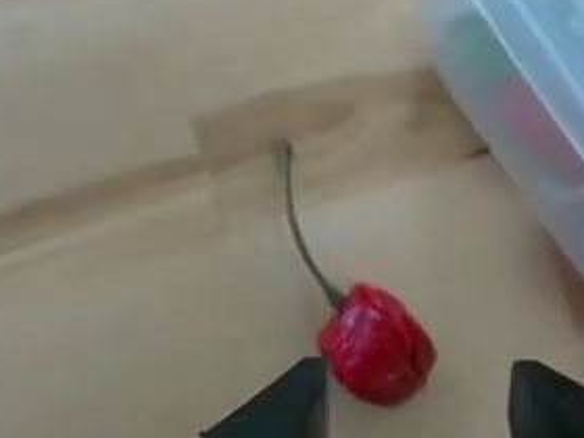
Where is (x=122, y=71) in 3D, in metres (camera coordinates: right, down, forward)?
(-0.032, -0.028, 0.134)

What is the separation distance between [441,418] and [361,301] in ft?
0.11

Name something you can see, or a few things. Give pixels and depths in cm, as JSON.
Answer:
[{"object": "stemmed red cherry", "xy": [376, 345], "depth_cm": 12.8}]

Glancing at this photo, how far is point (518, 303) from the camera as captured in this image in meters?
0.14

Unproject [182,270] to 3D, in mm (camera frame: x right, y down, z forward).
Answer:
(-21, 10, 134)

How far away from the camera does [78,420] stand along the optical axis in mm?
131

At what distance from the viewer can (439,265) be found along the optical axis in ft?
0.47

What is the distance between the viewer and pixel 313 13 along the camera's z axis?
141 millimetres

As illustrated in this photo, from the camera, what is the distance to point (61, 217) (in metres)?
0.13

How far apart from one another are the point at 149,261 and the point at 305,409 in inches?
2.37

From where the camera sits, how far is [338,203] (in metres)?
0.14

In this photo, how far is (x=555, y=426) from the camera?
0.268 ft

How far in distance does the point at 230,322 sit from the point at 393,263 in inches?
1.40

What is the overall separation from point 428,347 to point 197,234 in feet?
0.17

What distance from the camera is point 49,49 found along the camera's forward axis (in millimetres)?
133
